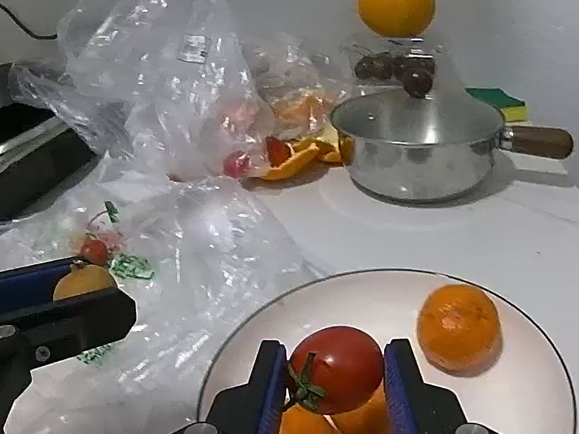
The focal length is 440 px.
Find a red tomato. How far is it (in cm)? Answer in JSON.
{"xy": [346, 373], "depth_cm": 10.9}
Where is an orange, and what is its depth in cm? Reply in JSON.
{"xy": [460, 331], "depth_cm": 20.2}
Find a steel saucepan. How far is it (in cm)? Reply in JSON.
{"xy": [409, 149], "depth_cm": 34.3}
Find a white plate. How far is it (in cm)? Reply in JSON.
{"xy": [523, 395], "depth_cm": 19.4}
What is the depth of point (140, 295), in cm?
30.5
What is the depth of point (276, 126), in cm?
45.7
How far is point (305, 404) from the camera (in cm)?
11.0
